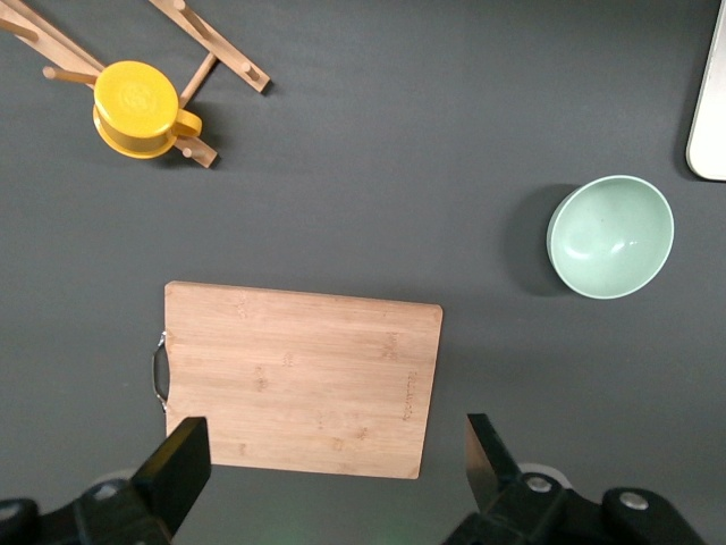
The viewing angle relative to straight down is 12 deg.
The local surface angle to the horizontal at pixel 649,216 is 60 deg.
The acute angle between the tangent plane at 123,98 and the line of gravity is 63 deg.
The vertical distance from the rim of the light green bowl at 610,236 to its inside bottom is 45 millimeters.
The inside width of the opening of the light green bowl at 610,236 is 122 millimeters.
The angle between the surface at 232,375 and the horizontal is 1 deg.
